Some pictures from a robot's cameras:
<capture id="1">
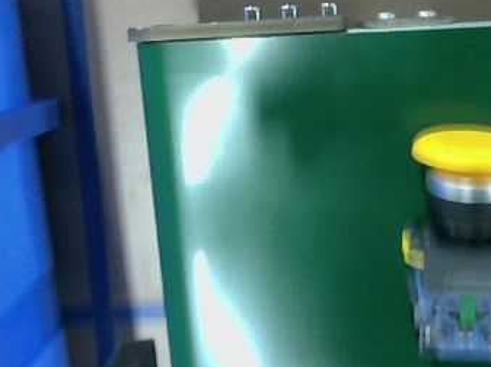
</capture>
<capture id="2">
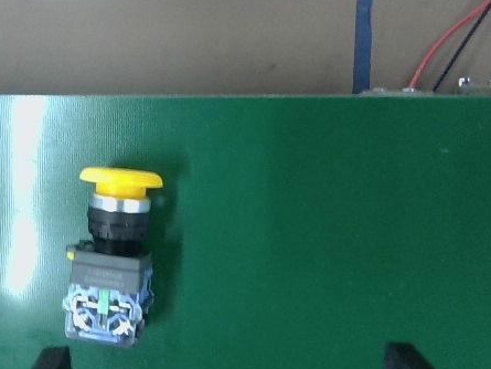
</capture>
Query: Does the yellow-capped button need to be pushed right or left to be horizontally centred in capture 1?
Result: left
